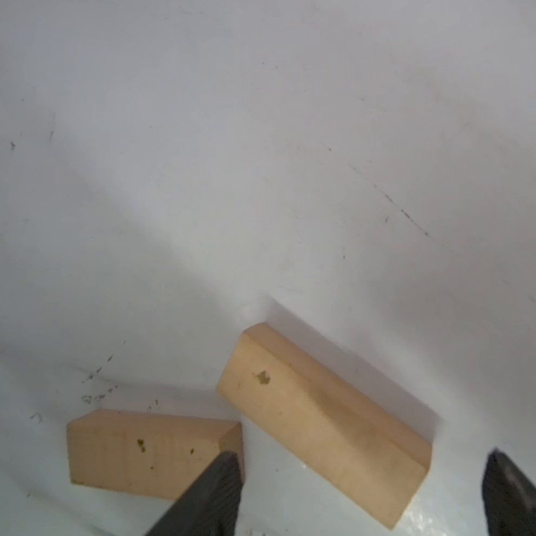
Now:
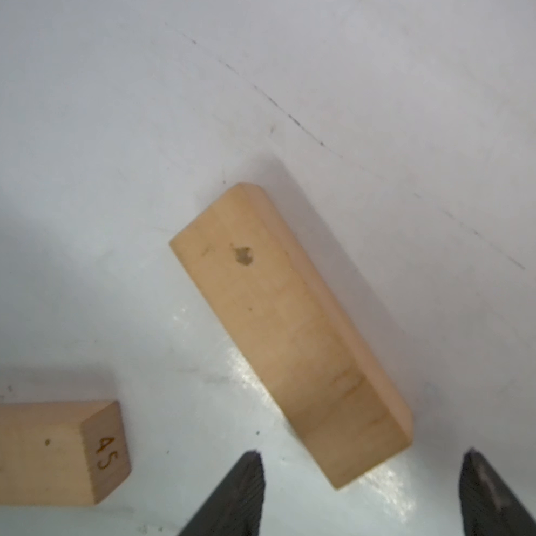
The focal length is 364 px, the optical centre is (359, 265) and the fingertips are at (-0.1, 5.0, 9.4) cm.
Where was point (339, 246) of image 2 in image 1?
[434, 317]
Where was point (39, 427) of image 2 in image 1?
[187, 438]
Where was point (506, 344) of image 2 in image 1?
out of view
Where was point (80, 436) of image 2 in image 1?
[217, 450]
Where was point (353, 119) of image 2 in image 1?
[454, 216]
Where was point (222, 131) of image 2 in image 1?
[345, 218]
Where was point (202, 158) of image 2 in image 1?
[327, 237]
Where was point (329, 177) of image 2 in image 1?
[430, 260]
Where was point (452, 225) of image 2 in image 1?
[534, 308]
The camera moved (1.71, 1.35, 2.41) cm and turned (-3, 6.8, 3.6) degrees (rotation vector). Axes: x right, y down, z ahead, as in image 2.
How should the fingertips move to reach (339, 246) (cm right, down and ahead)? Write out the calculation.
Match in image 1: (434, 317)
Lens distortion: small
Without the rotation = (434, 317) rotated by (3, -6.8, -3.6) degrees = (392, 294)
Parallax in x = 392 - 339 = 53 px
Pixels from centre = 392 - 359 = 33 px
Depth = (focal length * move right - pixels from centre * move ahead) / parallax = (364 * 1.71 - 33 * 2.41) / 53 = (622.44 - 79.53) / 53 = 542.91 / 53 = 10.2 cm
Right of the camera = (x - centre x) * depth / focal length = (339 - 359) * 10.2 / 364 = -0.6 cm
Down from the camera = (y - centre y) * depth / focal length = (246 - 265) * 10.2 / 364 = -0.5 cm
From the fingertips = (right, down, depth) - fingertips = (-0.6, -0.5, 10.2) - (-0.1, 5.0, 9.4) = (-0.5, -5.5, 0.8) cm
If I closed now, would that point be between the fingertips? no
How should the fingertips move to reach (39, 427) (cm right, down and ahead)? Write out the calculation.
Match in image 1: (187, 438)
Lens distortion: small
Without the rotation = (187, 438) rotated by (3, -6.8, -3.6) degrees = (147, 437)
Parallax in x = 147 - 39 = 108 px
Pixels from centre = 147 - 359 = -212 px
Depth = (focal length * move right - pixels from centre * move ahead) / parallax = (364 * 1.71 - (-212) * 2.41) / 108 = (622.44 - (-510.92)) / 108 = 1133.36 / 108 = 10.5 cm
Right of the camera ~ -9.3 cm
Down from the camera ~ 4.4 cm
From the fingertips = (right, down, depth) - fingertips = (-9.3, 4.4, 10.5) - (-0.1, 5.0, 9.4) = (-9.2, -0.6, 1.1) cm
If I closed now, would that point be between the fingertips? no
